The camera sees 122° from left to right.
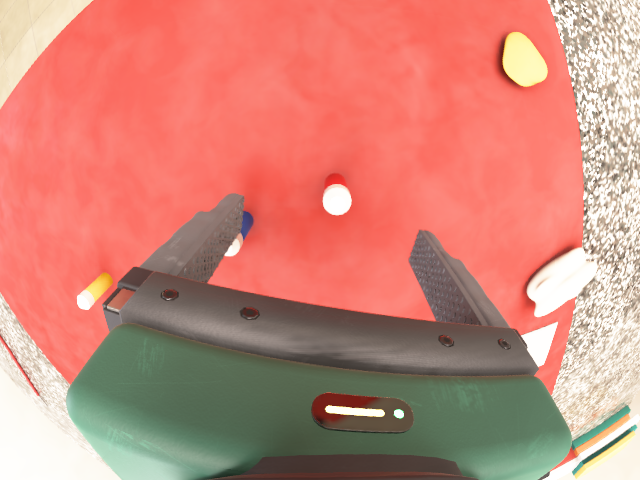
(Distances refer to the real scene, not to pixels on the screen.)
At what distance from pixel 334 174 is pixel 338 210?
5.1 cm

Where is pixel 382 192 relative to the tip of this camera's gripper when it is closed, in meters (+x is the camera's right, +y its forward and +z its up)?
(0.046, 0.061, 0.033)

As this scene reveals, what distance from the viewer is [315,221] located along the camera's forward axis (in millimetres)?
259

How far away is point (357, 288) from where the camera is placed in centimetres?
28.7

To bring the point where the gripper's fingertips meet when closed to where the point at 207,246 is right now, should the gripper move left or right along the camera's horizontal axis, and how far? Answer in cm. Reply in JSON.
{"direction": "left", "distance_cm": 5.4}

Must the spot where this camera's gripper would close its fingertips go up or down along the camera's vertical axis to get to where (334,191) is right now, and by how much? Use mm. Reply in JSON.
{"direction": "up", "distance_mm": 25}

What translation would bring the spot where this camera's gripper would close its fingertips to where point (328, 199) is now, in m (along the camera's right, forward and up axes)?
(-0.001, 0.009, 0.020)

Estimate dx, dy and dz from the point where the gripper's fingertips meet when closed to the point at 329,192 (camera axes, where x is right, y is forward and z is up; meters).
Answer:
(0.000, 0.010, 0.025)

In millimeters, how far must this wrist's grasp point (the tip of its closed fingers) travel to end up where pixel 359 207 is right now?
75

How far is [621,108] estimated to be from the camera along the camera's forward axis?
201mm

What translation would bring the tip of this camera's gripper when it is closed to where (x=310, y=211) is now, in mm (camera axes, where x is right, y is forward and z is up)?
(-14, 70, 18)

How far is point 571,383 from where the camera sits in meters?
0.401

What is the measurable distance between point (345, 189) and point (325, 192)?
1.4cm

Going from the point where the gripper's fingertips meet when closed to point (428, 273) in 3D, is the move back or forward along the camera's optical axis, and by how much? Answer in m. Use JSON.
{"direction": "back", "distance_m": 0.030}

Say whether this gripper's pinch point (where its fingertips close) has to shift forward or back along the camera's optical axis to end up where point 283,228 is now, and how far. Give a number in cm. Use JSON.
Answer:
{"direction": "forward", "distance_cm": 7.7}

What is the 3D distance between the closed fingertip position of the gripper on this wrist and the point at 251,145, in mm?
105

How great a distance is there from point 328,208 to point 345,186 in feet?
0.080

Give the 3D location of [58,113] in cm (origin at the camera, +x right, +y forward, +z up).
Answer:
(-27.6, 21.1, 13.4)

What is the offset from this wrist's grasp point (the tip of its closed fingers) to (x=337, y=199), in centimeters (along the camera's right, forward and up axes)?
(0.5, 0.8, 2.0)

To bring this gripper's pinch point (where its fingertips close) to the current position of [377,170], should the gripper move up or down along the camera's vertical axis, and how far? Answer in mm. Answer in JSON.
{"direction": "up", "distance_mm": 50}
